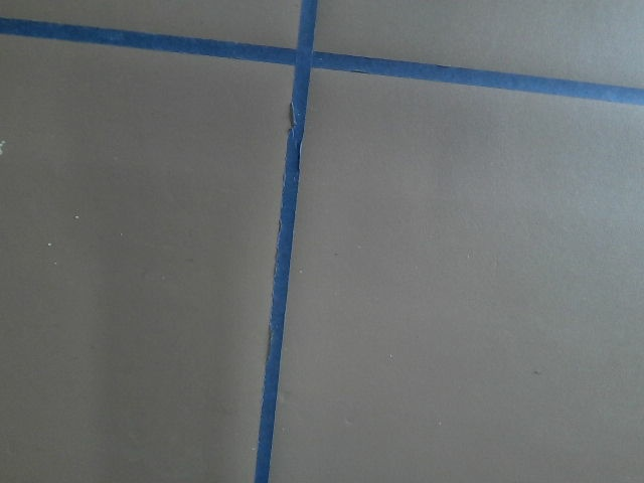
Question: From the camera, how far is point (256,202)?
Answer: 306 mm

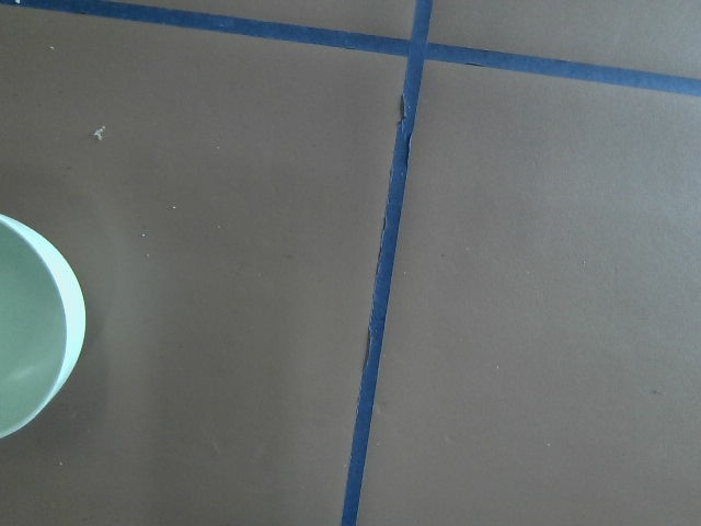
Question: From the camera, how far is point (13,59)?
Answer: 316 mm

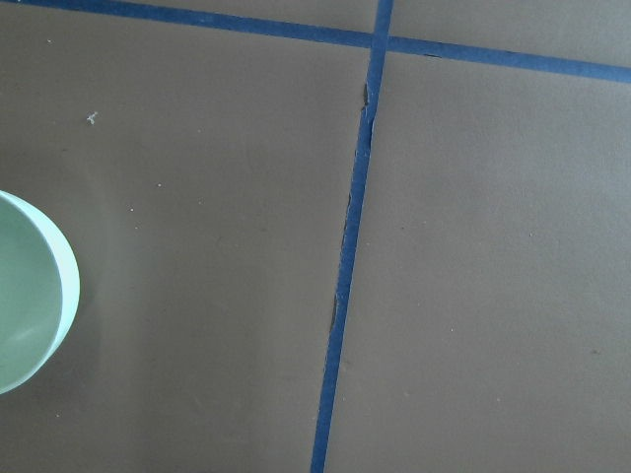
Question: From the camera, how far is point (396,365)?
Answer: 326 mm

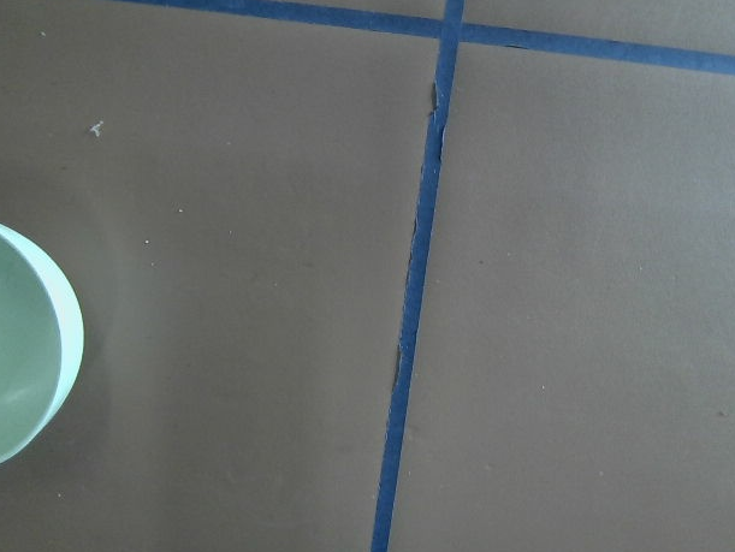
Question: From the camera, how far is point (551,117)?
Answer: 304 mm

